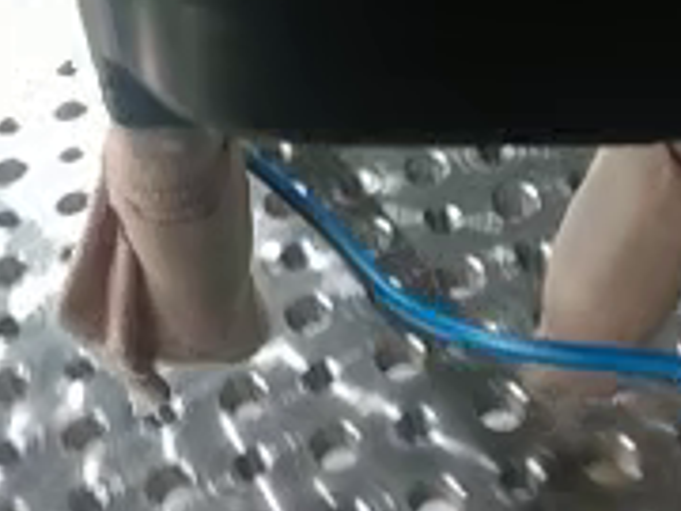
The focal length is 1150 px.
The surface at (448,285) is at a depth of 207 millimetres.
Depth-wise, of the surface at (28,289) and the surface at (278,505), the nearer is the surface at (278,505).
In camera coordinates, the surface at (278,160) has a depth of 232 millimetres.
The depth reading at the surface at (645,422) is 184 millimetres.
